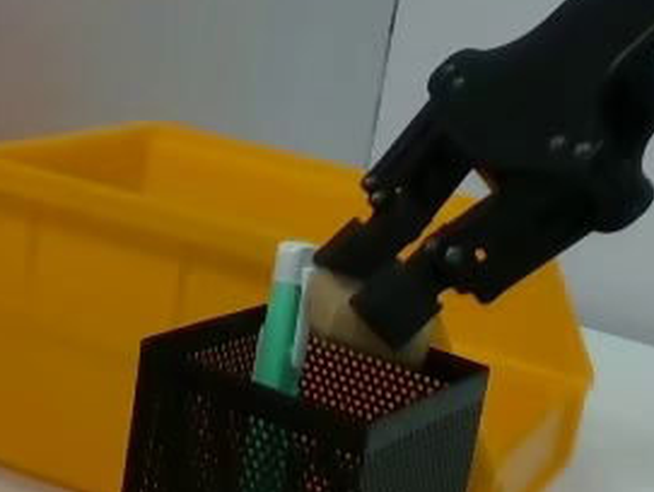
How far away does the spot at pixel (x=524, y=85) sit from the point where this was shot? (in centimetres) Depth: 39 cm.
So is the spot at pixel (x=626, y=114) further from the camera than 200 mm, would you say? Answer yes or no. Yes
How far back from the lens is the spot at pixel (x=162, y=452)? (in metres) It's roughly 0.39 m from the lens.
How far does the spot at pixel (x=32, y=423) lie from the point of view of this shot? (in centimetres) The camera is 55 cm from the spot at pixel (x=32, y=423).
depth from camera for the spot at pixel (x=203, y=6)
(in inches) Roughly 29 in from the viewpoint.
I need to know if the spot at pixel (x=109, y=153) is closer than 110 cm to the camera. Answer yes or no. Yes
